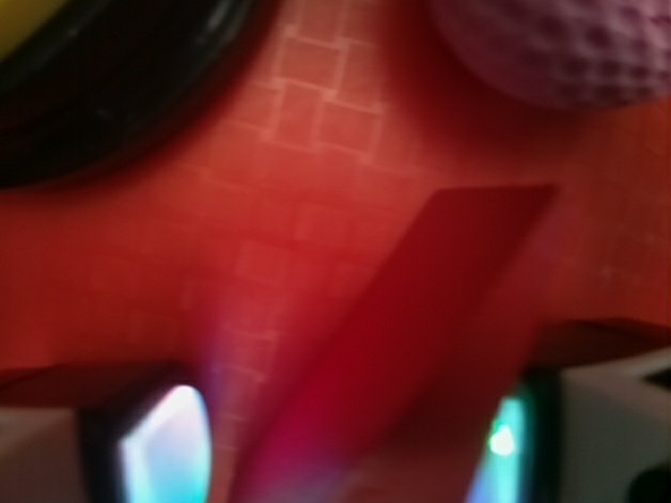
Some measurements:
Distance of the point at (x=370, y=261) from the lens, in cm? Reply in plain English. The range from the camera to the point at (x=370, y=261) is 6.1 cm.
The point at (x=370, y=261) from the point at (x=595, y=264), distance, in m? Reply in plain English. The Euclidean distance from the point at (x=370, y=261) to the point at (x=595, y=264) measures 0.042 m.
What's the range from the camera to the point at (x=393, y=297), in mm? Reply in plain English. Relative to the camera, the point at (x=393, y=297) sits at a depth of 63 mm.
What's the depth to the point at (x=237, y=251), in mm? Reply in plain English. In this image, the depth of the point at (x=237, y=251) is roughly 60 mm.
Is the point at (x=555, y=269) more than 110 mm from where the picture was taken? no
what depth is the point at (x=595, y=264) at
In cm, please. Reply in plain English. Relative to the camera, the point at (x=595, y=264) sits at a depth of 6.4 cm.
